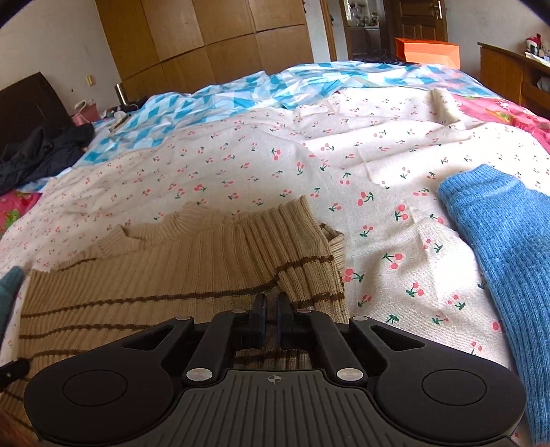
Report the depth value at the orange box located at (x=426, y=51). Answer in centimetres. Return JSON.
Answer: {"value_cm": 66.9}
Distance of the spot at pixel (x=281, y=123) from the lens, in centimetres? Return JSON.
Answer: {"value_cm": 44.6}
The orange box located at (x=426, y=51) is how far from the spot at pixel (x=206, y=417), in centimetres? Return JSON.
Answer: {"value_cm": 115.4}
